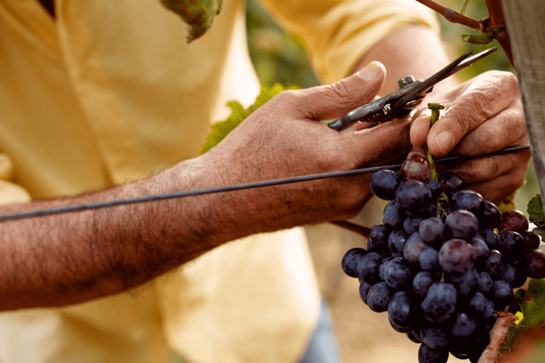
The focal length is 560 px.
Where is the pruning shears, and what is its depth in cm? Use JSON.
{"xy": [405, 95], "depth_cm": 38.3}
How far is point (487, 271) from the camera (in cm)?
32.0
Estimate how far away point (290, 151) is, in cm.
47.4
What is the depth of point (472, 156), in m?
0.43
